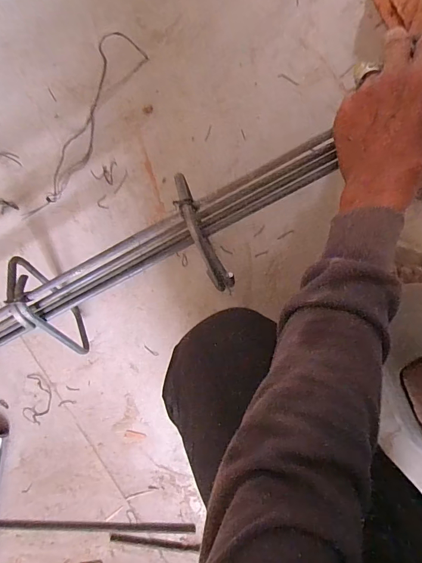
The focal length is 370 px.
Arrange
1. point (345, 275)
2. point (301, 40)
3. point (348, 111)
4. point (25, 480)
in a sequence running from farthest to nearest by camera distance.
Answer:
point (25, 480), point (301, 40), point (348, 111), point (345, 275)

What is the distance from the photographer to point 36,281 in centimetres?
42.7

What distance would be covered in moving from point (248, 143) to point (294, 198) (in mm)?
88

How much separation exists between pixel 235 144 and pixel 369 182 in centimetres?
20.7

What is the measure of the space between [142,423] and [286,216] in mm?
339

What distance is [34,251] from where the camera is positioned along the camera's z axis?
49.1 centimetres

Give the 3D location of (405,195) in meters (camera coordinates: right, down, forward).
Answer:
(0.155, -0.067, 0.312)

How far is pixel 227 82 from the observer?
47.1 centimetres

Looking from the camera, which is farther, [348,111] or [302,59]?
[302,59]

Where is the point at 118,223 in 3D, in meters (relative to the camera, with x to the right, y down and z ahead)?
(-0.120, -0.073, 0.488)

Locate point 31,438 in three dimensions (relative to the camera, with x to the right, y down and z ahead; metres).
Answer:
(-0.259, 0.226, 0.512)

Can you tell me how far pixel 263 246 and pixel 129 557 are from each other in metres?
0.492

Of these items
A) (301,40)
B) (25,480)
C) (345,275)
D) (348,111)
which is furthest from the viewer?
(25,480)

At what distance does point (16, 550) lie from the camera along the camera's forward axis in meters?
0.523

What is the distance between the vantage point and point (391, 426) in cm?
49.9

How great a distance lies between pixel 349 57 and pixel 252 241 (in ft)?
0.772

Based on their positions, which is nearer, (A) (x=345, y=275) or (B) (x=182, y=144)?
(A) (x=345, y=275)

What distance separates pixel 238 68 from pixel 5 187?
328 millimetres

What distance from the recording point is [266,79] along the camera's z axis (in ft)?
1.544

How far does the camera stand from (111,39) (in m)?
0.461

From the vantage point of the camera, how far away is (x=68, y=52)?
469mm

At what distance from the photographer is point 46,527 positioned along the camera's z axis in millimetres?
527
